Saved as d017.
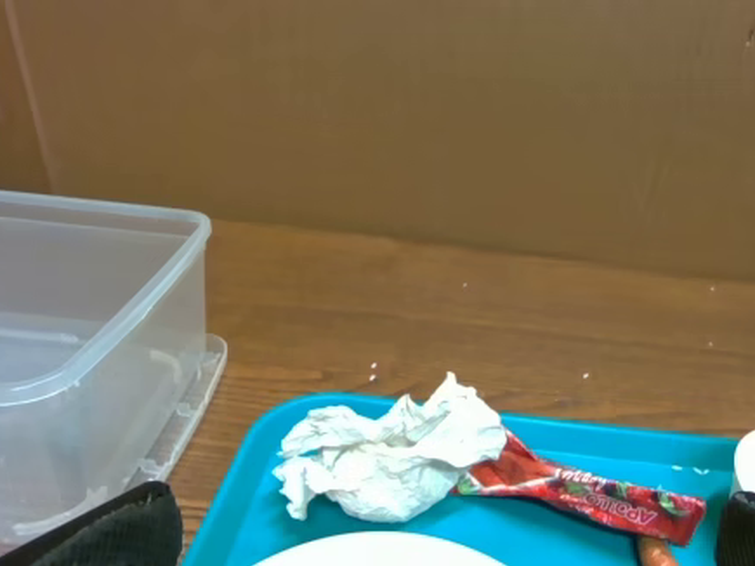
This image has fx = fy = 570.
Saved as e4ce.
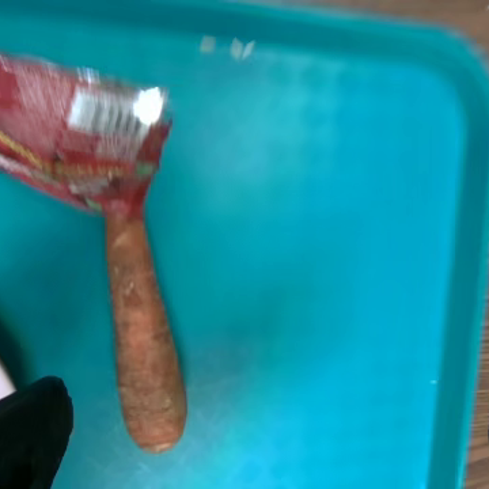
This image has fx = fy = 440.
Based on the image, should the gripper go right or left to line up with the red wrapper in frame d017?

right

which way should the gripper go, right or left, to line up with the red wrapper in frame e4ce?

left

